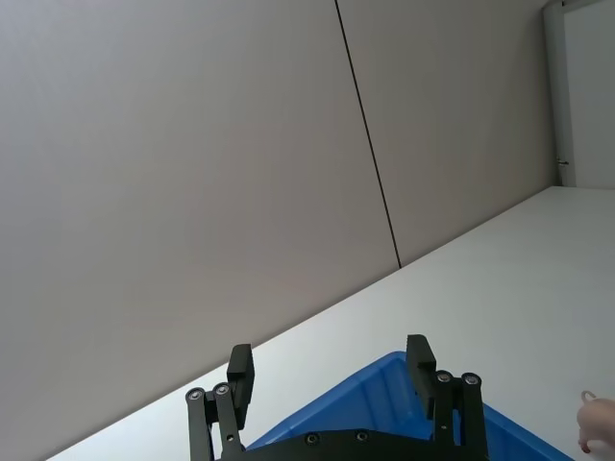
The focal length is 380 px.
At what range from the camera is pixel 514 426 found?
0.251 metres

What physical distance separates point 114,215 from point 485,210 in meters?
0.652

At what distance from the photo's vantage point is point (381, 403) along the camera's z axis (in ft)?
1.105

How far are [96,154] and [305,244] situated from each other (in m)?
0.295

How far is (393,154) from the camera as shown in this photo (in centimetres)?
62.0

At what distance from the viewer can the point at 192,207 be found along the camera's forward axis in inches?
19.09

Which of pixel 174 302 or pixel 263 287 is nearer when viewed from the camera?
pixel 174 302

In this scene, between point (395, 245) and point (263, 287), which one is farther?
point (395, 245)

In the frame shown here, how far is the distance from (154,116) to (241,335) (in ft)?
1.029

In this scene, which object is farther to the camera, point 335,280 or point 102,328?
point 335,280

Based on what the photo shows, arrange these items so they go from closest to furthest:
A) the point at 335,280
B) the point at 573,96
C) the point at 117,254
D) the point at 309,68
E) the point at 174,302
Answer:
the point at 117,254
the point at 174,302
the point at 309,68
the point at 335,280
the point at 573,96

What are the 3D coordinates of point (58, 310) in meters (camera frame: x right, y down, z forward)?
(-0.287, 0.098, 0.429)

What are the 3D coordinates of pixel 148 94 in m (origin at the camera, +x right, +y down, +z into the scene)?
(-0.189, -0.154, 0.444)

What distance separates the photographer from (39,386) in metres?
0.430

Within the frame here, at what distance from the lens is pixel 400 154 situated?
626 millimetres

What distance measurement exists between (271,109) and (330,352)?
13.09 inches

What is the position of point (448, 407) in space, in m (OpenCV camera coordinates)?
(0.051, 0.067, 0.138)

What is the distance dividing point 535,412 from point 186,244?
16.29 inches

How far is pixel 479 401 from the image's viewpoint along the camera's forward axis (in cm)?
14.0

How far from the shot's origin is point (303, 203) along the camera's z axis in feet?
1.826

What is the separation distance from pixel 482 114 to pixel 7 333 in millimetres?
785

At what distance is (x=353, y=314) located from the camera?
0.557m

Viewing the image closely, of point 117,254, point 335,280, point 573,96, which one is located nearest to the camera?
point 117,254
